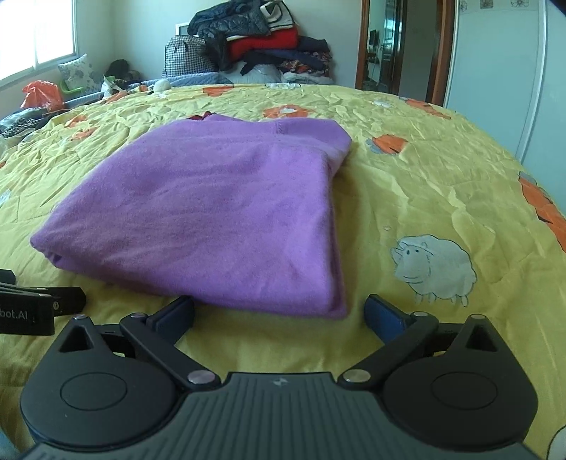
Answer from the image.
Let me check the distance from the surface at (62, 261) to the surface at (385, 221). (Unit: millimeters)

256 millimeters.

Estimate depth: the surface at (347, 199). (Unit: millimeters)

224 millimeters.

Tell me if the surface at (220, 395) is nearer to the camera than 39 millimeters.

No.

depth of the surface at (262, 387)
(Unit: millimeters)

54 millimeters.

